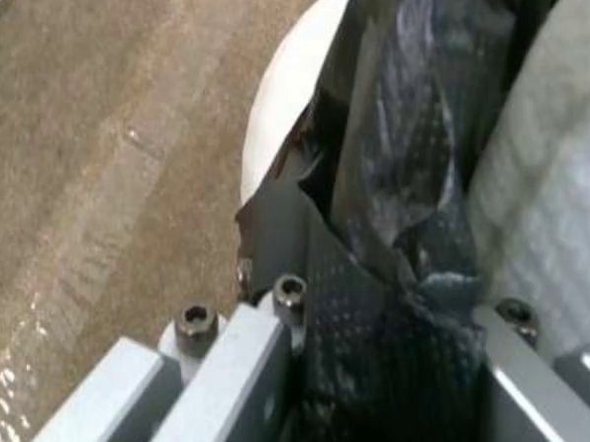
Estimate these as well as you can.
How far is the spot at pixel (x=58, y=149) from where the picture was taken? It's roughly 45 cm from the lens.
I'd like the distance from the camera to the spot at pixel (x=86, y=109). The spot at pixel (x=86, y=109) sits about 47 cm away.
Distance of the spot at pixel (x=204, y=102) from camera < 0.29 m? no
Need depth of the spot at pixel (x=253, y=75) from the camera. It's 52 cm away.
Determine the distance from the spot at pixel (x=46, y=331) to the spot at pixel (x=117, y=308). Estimated: 6 cm.
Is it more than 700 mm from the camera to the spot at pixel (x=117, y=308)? no
